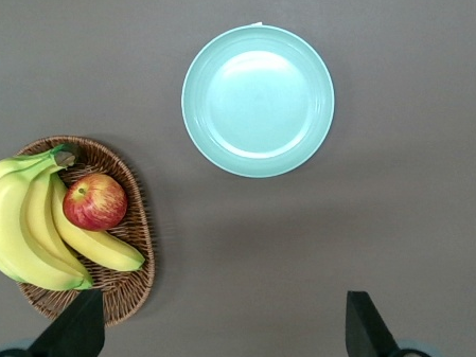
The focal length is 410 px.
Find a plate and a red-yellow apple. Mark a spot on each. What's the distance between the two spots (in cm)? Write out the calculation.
Plate: at (257, 100), depth ≈ 54.8 cm
Red-yellow apple: at (94, 202), depth ≈ 51.7 cm
Gap across the image ≈ 24.4 cm
Depth gap = 54.8 - 51.7 = 3.1 cm
Straight-line distance = √(gap across the image² + depth gap²) = √(24.4² + 3.1²) = 24.6 cm
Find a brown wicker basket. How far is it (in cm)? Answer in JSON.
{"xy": [125, 290], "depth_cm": 58.3}
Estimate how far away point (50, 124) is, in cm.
57.5
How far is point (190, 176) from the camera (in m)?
0.575
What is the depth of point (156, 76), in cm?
55.8
